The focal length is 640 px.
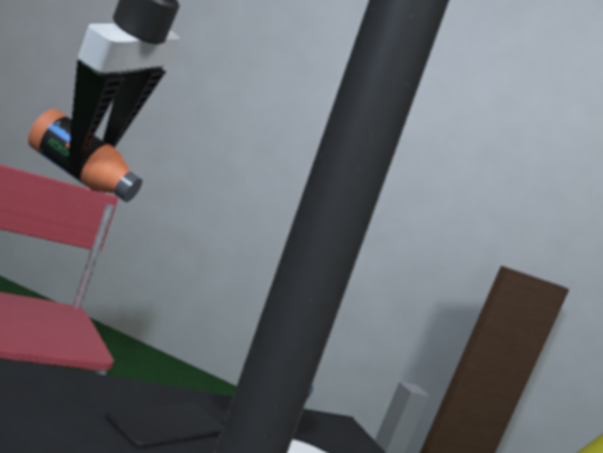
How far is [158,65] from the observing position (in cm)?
64.8

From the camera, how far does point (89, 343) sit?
1804mm

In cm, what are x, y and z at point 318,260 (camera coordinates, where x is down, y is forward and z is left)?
(1.8, 33.8, -0.9)

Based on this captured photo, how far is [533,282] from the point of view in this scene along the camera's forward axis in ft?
8.119

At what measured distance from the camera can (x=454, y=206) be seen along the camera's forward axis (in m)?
2.912

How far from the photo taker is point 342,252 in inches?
13.38

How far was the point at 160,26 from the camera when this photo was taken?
23.07 inches

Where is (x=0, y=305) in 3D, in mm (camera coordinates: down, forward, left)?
(235, 1828, 889)

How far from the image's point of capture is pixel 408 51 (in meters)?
0.332

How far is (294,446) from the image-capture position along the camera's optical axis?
2.439 feet

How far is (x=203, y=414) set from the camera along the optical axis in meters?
0.794
